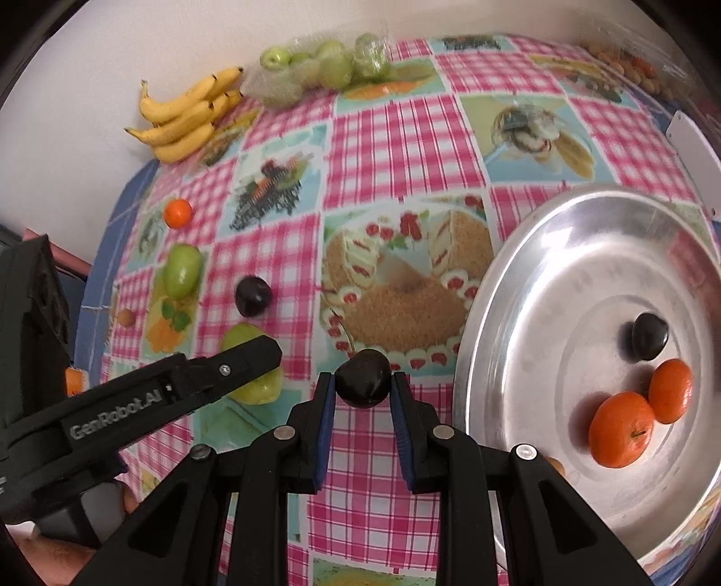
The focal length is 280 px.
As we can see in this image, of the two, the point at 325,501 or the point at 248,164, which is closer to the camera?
the point at 325,501

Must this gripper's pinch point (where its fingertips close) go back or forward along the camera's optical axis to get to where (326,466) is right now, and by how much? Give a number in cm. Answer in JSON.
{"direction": "back", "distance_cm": 5.2}

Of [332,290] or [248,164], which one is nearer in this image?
[332,290]

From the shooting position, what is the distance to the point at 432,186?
0.175 meters

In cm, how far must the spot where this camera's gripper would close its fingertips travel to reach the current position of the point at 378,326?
4.5

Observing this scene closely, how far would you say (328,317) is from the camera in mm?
177

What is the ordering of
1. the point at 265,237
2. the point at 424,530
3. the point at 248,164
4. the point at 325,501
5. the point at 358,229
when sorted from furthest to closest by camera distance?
the point at 248,164 > the point at 265,237 > the point at 358,229 > the point at 325,501 > the point at 424,530

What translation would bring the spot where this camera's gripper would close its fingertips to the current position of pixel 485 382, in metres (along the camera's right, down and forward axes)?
(0.059, -0.002, -0.010)

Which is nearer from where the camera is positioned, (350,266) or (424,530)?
(424,530)

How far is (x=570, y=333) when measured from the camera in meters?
0.122

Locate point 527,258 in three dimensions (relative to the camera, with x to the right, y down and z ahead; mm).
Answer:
(85, -26, 121)

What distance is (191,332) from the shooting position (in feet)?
0.730

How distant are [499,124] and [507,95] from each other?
0.052 m

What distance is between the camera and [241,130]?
0.987 ft

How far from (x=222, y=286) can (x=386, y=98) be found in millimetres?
242

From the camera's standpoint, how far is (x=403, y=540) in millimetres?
121

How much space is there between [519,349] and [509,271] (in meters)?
0.044

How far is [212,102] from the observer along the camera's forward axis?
30.3 cm

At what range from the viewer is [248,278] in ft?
0.607

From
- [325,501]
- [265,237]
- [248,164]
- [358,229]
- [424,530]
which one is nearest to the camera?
[424,530]

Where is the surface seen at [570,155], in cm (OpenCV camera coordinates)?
(16.5, -12.0, 14.3)

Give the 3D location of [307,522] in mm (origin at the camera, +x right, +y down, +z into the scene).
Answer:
(-35, 142, 142)

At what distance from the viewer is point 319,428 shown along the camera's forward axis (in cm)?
8.2

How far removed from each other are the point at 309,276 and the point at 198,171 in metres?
0.280

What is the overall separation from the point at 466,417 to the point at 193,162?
0.463m

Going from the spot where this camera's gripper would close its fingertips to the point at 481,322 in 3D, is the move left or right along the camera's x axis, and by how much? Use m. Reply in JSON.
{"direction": "right", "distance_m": 0.053}

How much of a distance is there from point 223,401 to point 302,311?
0.320 feet
